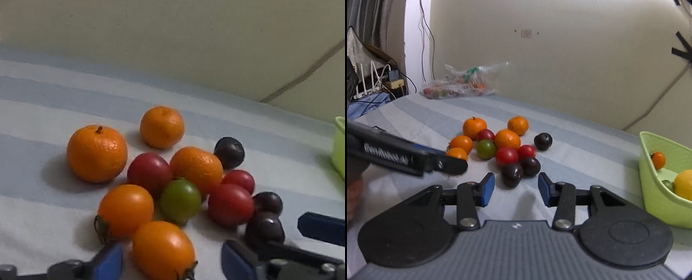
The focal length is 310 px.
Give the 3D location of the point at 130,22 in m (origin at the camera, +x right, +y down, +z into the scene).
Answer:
(-0.057, -0.162, 0.405)

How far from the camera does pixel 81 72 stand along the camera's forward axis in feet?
1.20

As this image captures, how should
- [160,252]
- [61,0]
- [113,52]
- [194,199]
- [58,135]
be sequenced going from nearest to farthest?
[160,252]
[194,199]
[58,135]
[61,0]
[113,52]

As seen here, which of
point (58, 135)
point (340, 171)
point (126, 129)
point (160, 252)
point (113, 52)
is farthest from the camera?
point (113, 52)

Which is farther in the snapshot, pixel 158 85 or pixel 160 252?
pixel 158 85

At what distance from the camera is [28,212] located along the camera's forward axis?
161 mm

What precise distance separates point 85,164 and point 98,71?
0.23m

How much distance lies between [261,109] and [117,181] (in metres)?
0.30

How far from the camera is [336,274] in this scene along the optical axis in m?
0.08

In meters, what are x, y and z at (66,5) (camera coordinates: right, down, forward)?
(-0.141, -0.184, 0.377)

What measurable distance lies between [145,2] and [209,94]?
0.16 meters

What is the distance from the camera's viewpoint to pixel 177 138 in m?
0.26

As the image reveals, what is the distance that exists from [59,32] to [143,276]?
0.36 metres

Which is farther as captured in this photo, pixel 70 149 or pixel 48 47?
pixel 48 47

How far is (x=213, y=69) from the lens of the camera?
1.506ft

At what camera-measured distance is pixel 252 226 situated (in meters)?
0.19

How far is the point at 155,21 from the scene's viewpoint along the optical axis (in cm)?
41.0

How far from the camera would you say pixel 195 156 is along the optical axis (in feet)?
0.68

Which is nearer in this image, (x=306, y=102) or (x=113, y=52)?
(x=113, y=52)

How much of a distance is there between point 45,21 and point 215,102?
0.846ft

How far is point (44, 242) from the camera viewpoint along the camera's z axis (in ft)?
0.49

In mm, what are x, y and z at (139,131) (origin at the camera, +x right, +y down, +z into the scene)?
(-29, -8, 275)
